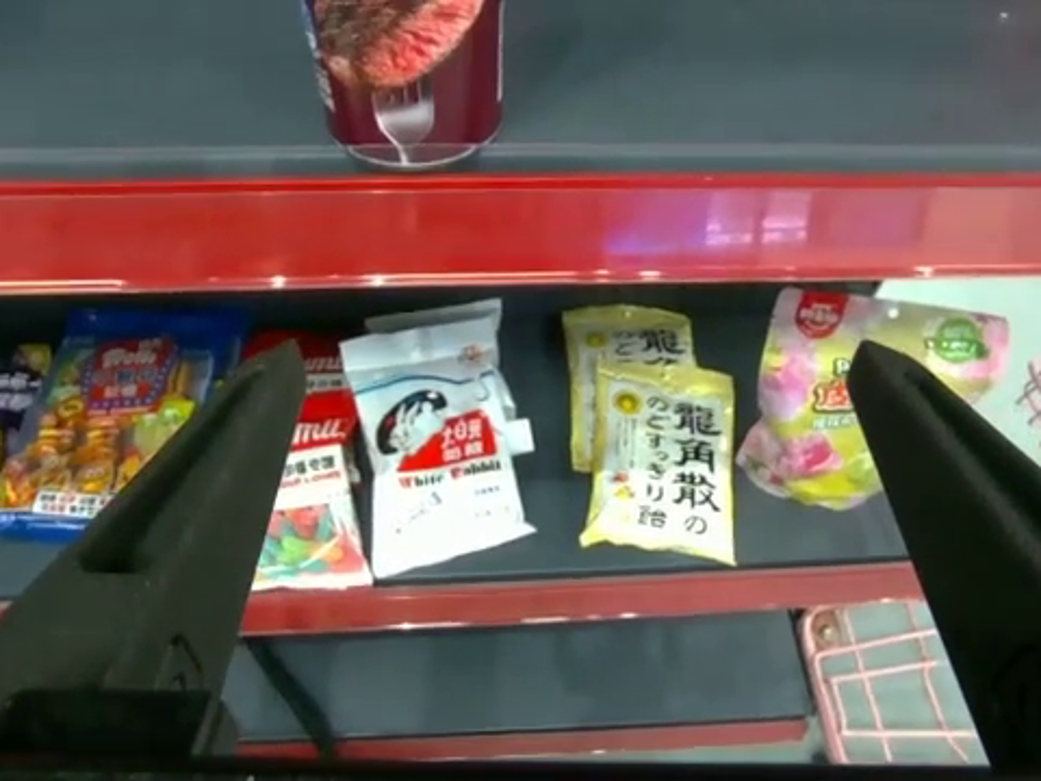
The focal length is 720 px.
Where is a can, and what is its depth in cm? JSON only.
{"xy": [406, 53], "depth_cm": 22.0}
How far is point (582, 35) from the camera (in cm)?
31.4
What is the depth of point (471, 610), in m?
0.616
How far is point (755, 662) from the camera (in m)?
0.957
